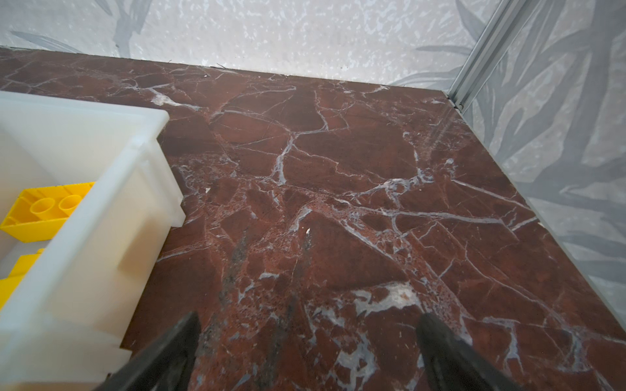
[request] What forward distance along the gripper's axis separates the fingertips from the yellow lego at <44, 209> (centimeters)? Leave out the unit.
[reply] 7.5
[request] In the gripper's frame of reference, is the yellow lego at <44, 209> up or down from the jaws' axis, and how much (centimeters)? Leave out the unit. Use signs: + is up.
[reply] 1.0
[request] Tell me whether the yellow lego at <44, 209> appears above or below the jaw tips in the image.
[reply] above
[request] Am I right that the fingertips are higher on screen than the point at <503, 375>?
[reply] yes
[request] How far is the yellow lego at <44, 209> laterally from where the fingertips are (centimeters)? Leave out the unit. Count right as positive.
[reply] -18.2
